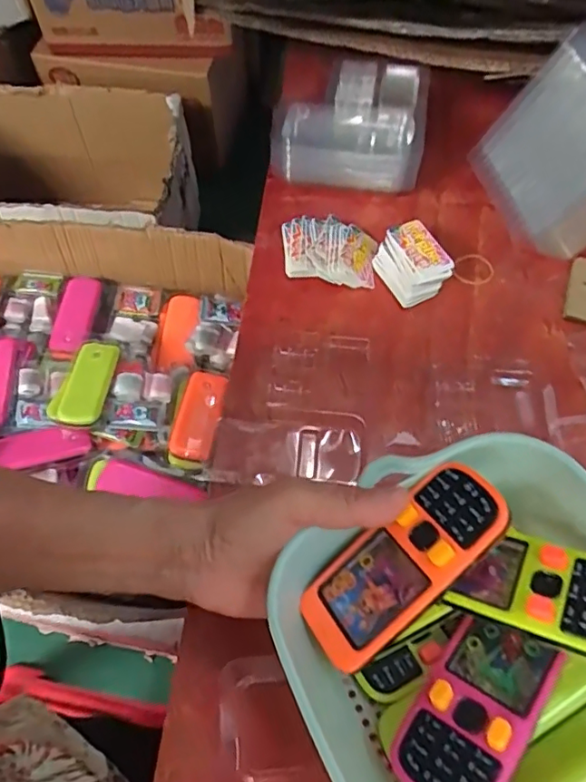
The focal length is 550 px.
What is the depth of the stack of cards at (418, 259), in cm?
43.8
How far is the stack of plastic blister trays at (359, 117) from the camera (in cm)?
50.2
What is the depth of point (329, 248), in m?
0.439
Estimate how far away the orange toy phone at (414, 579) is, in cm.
25.3
